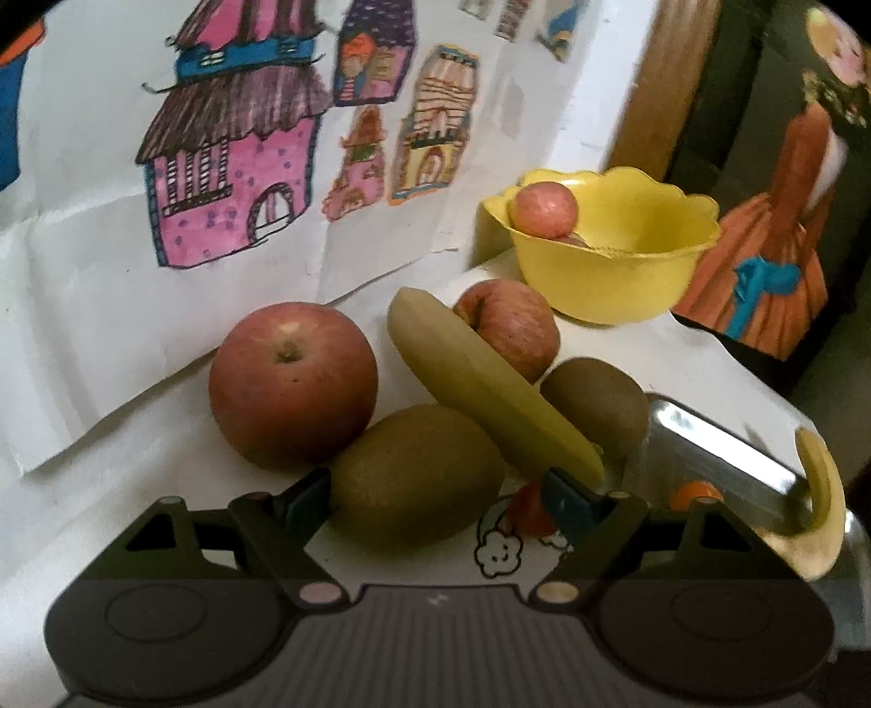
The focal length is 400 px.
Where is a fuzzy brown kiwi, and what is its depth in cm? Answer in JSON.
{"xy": [417, 477], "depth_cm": 13.1}
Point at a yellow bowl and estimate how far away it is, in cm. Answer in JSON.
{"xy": [615, 256], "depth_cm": 25.4}
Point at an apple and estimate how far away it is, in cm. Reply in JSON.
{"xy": [292, 392], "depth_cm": 13.1}
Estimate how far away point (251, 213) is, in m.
0.131
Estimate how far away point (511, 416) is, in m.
0.164
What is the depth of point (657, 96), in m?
0.349
